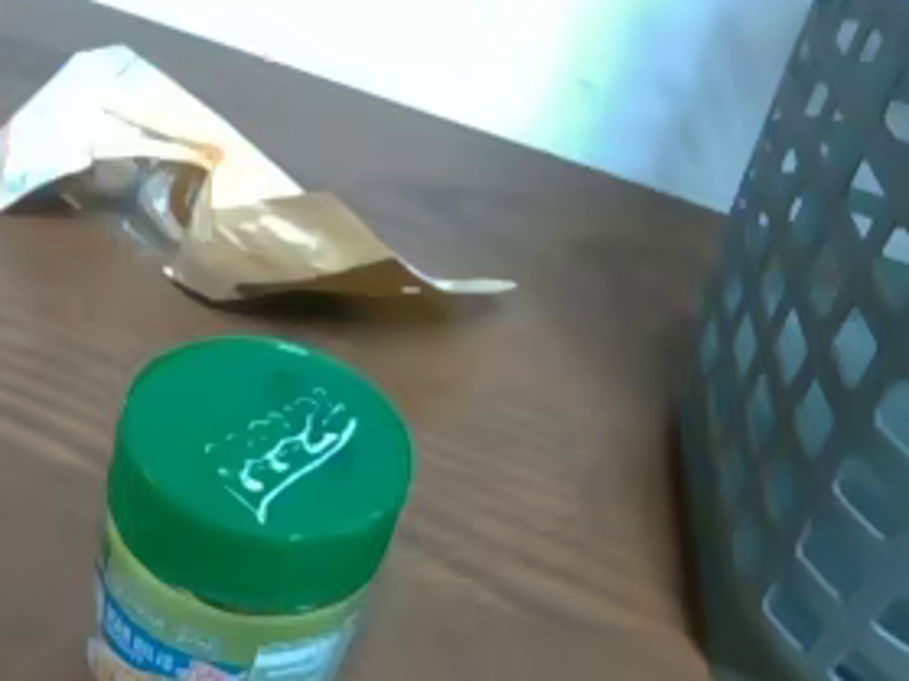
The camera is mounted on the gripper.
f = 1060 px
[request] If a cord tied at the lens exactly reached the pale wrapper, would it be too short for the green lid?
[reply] no
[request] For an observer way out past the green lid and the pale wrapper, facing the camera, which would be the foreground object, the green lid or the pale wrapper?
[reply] the pale wrapper
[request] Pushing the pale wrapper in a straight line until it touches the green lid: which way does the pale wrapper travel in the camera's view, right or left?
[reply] right
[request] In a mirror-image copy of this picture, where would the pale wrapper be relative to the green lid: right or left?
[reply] right
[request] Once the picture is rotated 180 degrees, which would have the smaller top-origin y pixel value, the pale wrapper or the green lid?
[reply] the green lid
